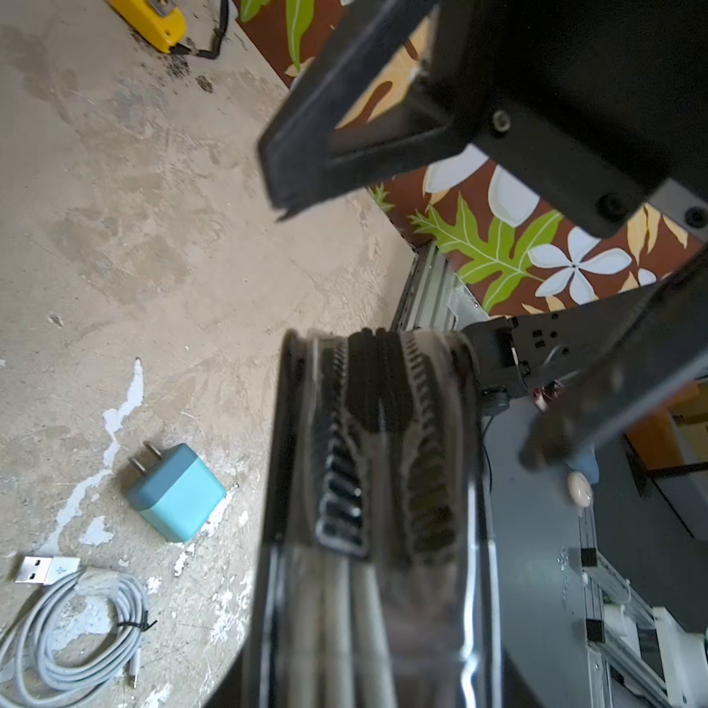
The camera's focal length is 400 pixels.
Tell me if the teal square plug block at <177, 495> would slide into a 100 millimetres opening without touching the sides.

Yes

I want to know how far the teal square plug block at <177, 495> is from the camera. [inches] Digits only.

9.9

